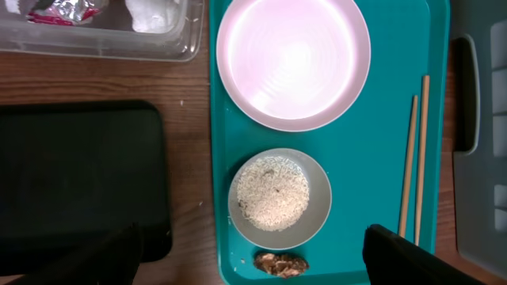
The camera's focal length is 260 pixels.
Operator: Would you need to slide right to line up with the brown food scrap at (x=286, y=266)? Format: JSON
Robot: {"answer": true}
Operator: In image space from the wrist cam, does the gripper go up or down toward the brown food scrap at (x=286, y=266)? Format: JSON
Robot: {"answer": "down"}
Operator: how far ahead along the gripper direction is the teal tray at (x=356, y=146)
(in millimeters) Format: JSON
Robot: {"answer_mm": 237}
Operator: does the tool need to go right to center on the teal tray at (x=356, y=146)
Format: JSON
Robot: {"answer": true}
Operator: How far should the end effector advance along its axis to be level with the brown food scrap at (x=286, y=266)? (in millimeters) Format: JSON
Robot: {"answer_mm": 157}
